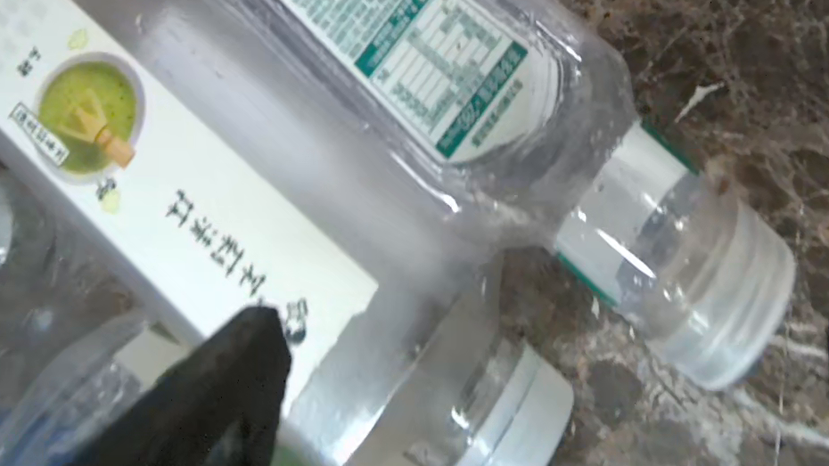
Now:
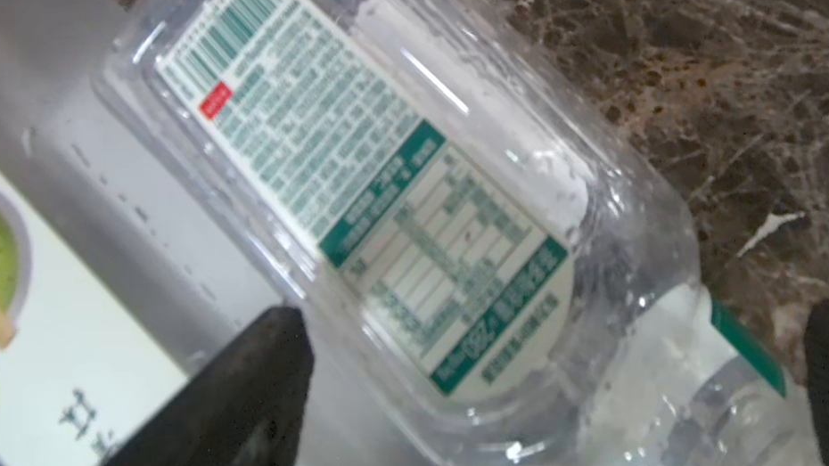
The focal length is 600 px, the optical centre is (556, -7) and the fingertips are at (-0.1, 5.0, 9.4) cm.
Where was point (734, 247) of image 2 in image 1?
[672, 115]
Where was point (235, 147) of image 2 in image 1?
[294, 2]
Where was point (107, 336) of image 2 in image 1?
[201, 151]
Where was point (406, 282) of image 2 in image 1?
[417, 82]
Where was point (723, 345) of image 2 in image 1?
[658, 148]
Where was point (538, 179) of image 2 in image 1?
[506, 7]
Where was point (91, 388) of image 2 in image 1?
[189, 188]
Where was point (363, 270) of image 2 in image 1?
[386, 76]
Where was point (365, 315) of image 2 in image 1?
[388, 108]
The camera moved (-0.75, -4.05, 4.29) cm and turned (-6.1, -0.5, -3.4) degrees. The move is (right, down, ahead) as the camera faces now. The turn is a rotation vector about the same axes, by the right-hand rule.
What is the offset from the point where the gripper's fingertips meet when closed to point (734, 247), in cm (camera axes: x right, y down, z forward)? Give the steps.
Same point in image 1: (672, 115)
Lens distortion: small
Without the rotation = (672, 115) rotated by (6.1, 0.5, 3.4) degrees = (670, 57)
Disparity in y = 57 - 247 = -190 px
Pixels from centre = 57 - (-7) = 64 px
Depth = (focal length * move down - pixels from centre * move ahead) / disparity = (600 * (-4.05) - 64 * 4.29) / (-190) = (-2430 - 274.56) / (-190) = -2704.56 / (-190) = 14.2 cm
Right of the camera: about 4.2 cm
Down from the camera: about 5.6 cm
Offset = (right, down, depth) - fingertips = (4.2, 5.6, 14.2) - (-0.1, 5.0, 9.4) = (4.3, 0.6, 4.8) cm
Would closing now pinch that exact spot? no
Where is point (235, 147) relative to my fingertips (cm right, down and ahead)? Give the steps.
Same point in image 1: (294, 2)
Lens distortion: small
Without the rotation = (294, 2) rotated by (6.1, 0.5, 3.4) degrees = (301, -77)
Disparity in y = -77 - 147 = -224 px
Pixels from centre = -77 - (-7) = -70 px
Depth = (focal length * move down - pixels from centre * move ahead) / disparity = (600 * (-4.05) - (-70) * 4.29) / (-224) = (-2430 - (-300.3)) / (-224) = -2129.7 / (-224) = 9.5 cm
Right of the camera = (x - centre x) * depth / focal length = (235 - 556) * 9.5 / 600 = -5.1 cm
Down from the camera = (y - centre y) * depth / focal length = (147 - (-7)) * 9.5 / 600 = 2.4 cm
Offset = (right, down, depth) - fingertips = (-5.1, 2.4, 9.5) - (-0.1, 5.0, 9.4) = (-5.0, -2.6, 0.1) cm
Would closing now pinch that exact spot? no
